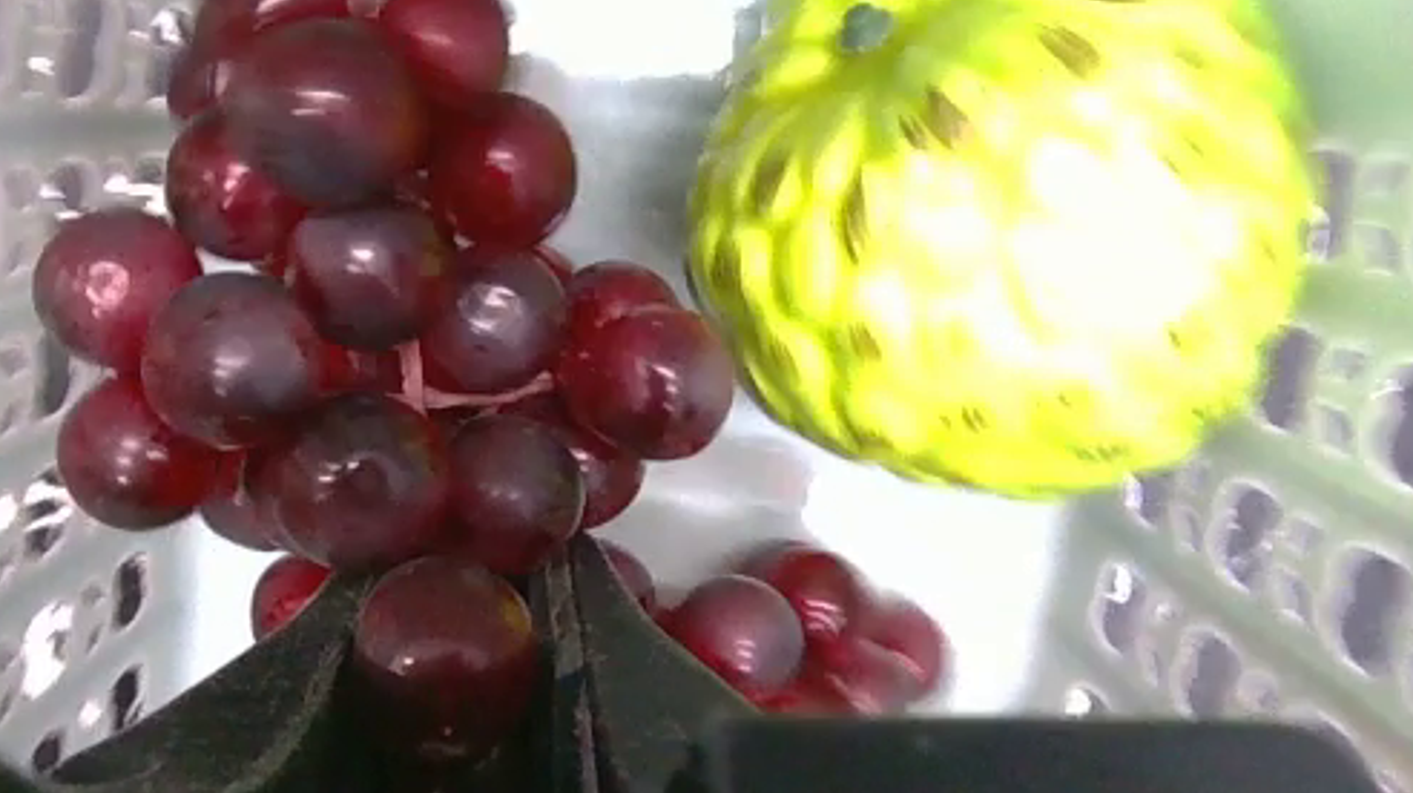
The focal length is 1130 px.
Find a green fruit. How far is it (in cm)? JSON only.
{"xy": [1006, 196], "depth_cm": 11.3}
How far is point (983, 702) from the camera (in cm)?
20.5
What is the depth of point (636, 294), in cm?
13.9
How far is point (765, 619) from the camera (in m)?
0.142
